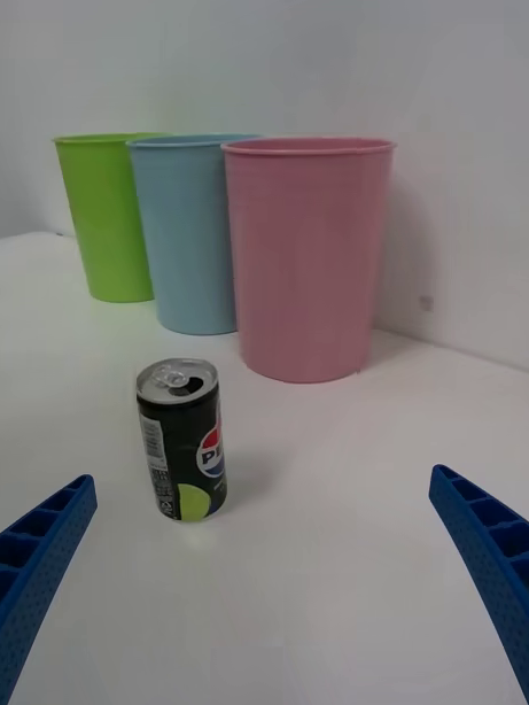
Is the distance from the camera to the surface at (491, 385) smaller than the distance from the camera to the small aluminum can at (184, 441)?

Nope

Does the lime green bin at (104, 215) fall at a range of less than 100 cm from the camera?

Yep

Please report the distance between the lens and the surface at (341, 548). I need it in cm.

29.3 cm

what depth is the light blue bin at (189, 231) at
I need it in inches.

20.0 in

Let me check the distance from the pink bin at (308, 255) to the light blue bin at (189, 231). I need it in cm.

16.7 cm

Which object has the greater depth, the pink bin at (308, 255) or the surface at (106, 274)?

The surface at (106, 274)

